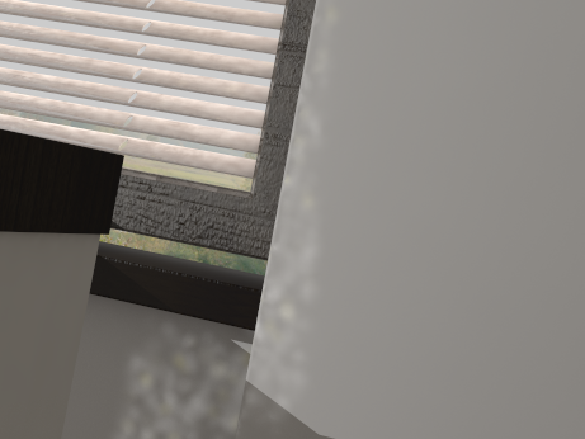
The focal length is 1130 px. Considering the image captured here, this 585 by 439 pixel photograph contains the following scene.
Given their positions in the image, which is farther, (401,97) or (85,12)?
(85,12)

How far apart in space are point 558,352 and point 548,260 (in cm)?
9

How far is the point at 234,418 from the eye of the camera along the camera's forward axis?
1365 millimetres

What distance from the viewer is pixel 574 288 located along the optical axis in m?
1.17

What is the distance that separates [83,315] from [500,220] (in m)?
0.58

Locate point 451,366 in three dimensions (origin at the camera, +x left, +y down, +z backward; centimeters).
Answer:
(-16, 15, -120)

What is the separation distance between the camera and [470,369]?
1.19m

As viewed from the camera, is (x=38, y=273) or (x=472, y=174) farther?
(x=472, y=174)

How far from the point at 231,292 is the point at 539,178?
37cm

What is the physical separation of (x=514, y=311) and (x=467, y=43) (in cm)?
28

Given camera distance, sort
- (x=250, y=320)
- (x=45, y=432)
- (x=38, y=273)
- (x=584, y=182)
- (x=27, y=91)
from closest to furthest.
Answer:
1. (x=38, y=273)
2. (x=45, y=432)
3. (x=584, y=182)
4. (x=250, y=320)
5. (x=27, y=91)

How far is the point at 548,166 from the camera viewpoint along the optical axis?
118cm

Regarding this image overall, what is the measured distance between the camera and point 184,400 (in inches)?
54.2

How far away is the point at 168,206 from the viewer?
1.55 meters

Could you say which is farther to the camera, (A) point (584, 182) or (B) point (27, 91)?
(B) point (27, 91)

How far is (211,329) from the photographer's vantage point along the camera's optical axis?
1.37 m

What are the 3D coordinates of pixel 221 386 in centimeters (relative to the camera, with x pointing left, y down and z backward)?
(9, 20, -137)

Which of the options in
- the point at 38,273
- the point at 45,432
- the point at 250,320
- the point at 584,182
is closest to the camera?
the point at 38,273

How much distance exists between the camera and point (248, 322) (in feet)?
4.28

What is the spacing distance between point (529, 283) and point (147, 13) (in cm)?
1074

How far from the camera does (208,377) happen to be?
1372 mm

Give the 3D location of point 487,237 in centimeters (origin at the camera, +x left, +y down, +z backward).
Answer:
(-20, 2, -119)

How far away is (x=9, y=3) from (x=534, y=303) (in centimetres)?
93
